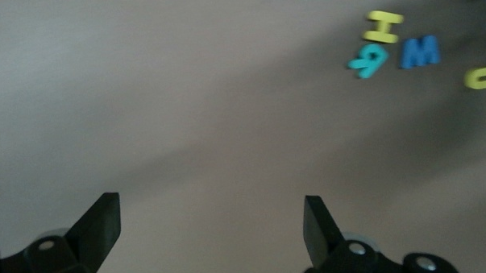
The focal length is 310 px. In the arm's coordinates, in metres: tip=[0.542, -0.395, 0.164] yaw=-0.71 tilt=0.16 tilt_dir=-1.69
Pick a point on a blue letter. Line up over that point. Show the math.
Blue letter: pixel (420, 52)
Spot straight below the gripper: (207, 116)
Gap right in the image ≈ 0.227 m
Gap up in the image ≈ 0.062 m
Image right, in the arm's axes = (cos(yaw), sin(yaw)) = (cos(-0.71), sin(-0.71)) = (0.758, -0.652)
Image up, in the arm's axes = (-sin(yaw), cos(yaw)) = (0.652, 0.758)
Move = gap right × image right + gap up × image up = 0.227 × (0.758, -0.652) + 0.062 × (0.652, 0.758) = (0.212, -0.101) m
Goal = tip + move = (0.542, -0.395) + (0.212, -0.101) = (0.754, -0.496) m
Length of the move = √(0.212² + (-0.101)²) = 0.235 m
Lined up already (within 0.02 m)? 0.235 ≥ 0.02, so no
